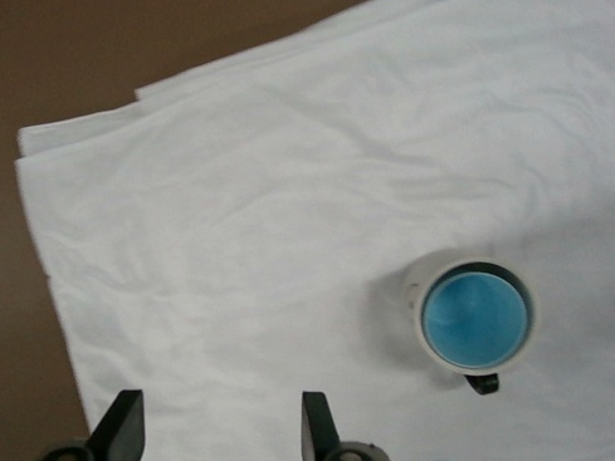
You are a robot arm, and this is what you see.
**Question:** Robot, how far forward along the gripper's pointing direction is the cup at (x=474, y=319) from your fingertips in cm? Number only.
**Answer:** 25.8

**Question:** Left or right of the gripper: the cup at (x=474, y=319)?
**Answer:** right

